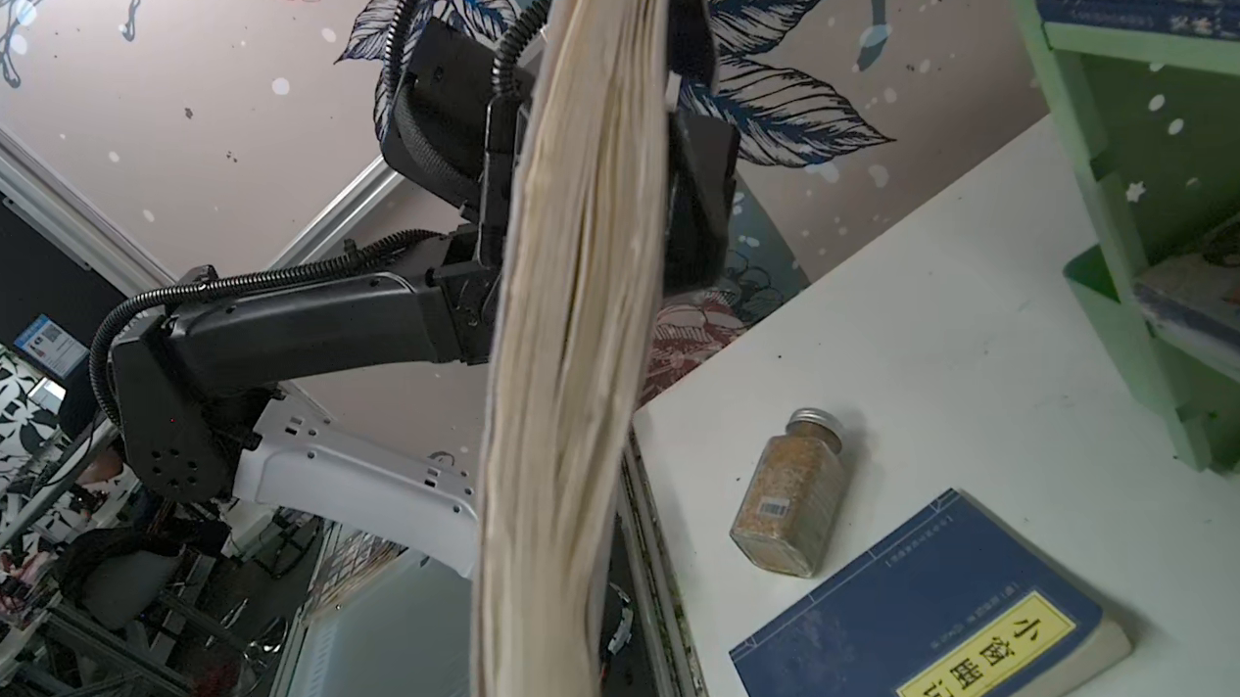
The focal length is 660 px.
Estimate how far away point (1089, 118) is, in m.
0.256
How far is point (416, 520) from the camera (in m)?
0.466
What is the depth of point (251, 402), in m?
0.438
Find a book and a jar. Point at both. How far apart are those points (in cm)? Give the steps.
Book: at (946, 635), depth ≈ 38.0 cm
Jar: at (796, 492), depth ≈ 47.1 cm
Difference across the image ≈ 7.9 cm
Depth difference = 47.1 − 38.0 = 9.1 cm
Total distance = √(difference across the image² + depth difference²) = √(7.9² + 9.1²) = 12.1 cm
